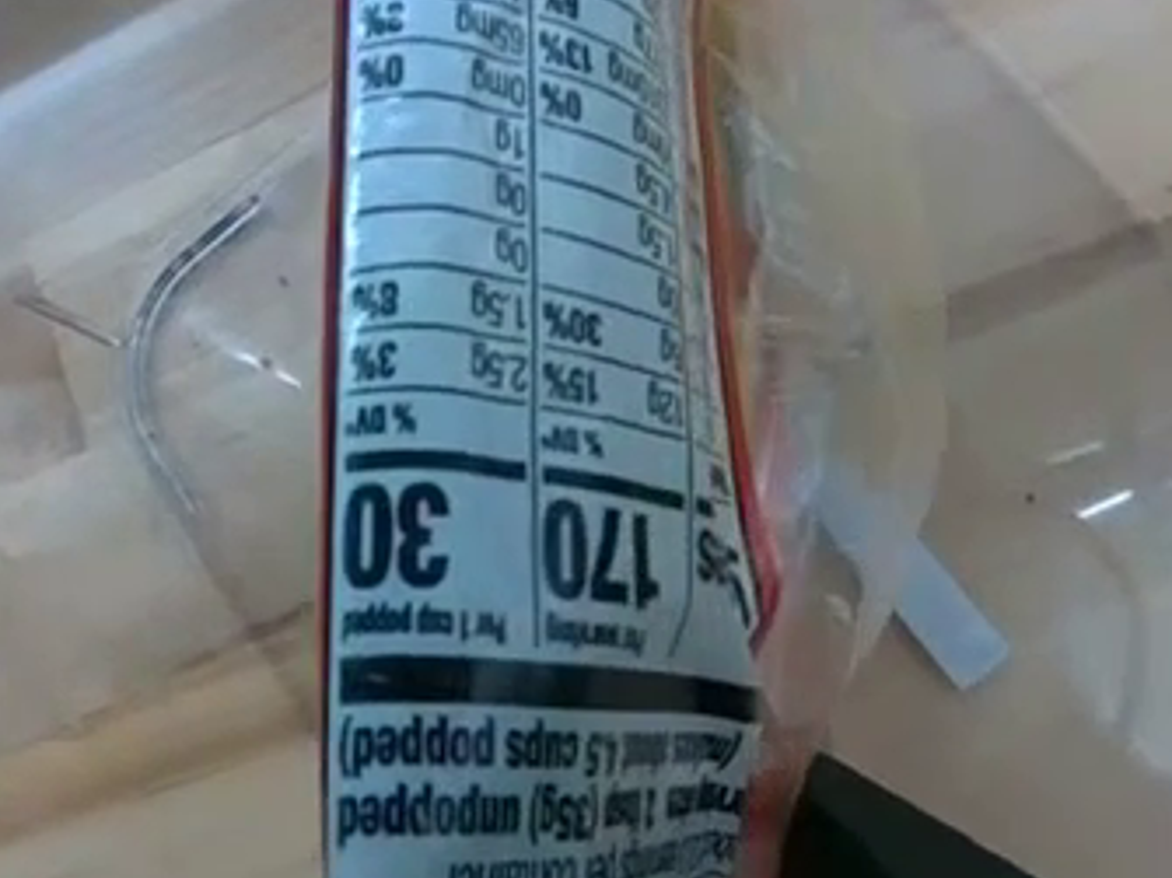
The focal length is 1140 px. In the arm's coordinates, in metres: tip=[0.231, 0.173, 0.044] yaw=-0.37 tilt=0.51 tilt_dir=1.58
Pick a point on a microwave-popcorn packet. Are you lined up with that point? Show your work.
Microwave-popcorn packet: at (526, 484)
Going straight down, the gripper lands at: (742, 775)
Error right in the picture ~ -0.005 m
Error up in the picture ~ 0.021 m
Picture right, in the arm's axes = (cos(yaw), sin(yaw)) = (cos(-0.37), sin(-0.37)) = (0.932, -0.362)
Picture up, in the arm's axes = (-sin(yaw), cos(yaw)) = (0.362, 0.932)
Move = error right * picture right + error up * picture up = -0.005 * (0.932, -0.362) + 0.021 * (0.362, 0.932) = (0.003, 0.021) m
Goal = tip + move = (0.231, 0.173) + (0.003, 0.021) = (0.234, 0.194) m
Length of the move = sqrt(0.003**2 + 0.021**2) = 0.021 m
Lined up (within 0.02 m)? 0.021 >= 0.02, so no
